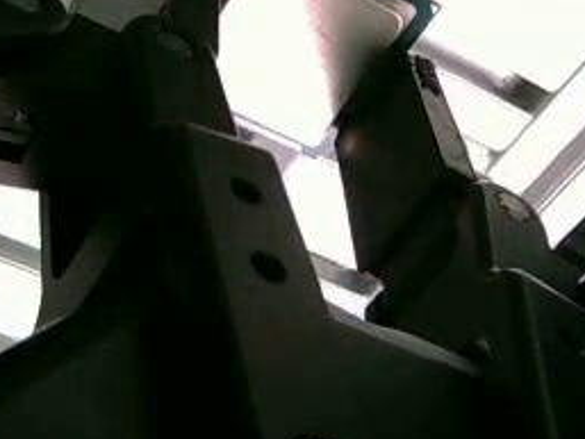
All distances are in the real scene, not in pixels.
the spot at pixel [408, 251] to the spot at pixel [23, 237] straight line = 6.5 inches
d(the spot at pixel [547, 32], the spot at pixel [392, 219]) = 4.5 inches
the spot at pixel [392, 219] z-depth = 5.6 inches
